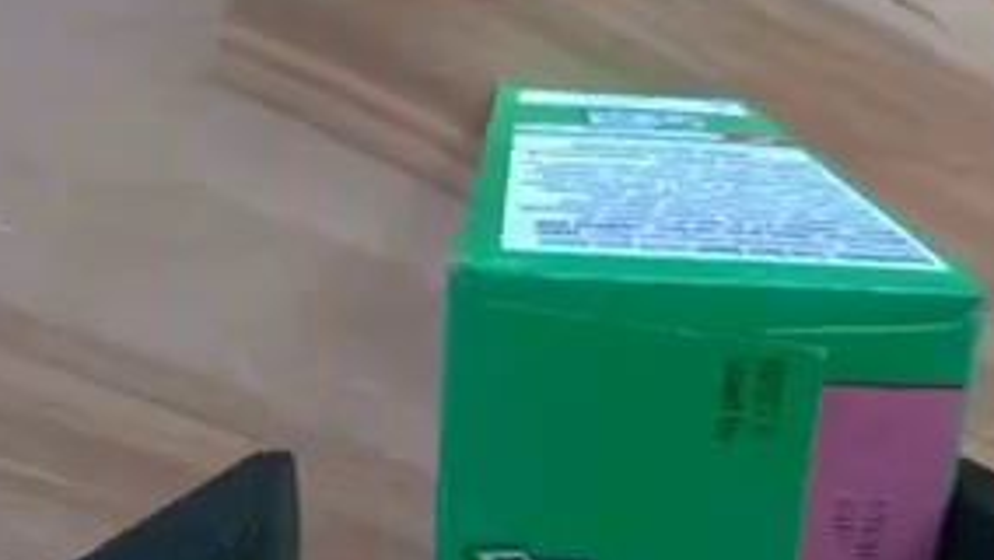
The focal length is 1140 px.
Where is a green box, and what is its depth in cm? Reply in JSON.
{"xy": [715, 334], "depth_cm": 8.7}
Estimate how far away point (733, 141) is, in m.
0.153
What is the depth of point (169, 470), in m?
0.218
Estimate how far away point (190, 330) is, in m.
0.210
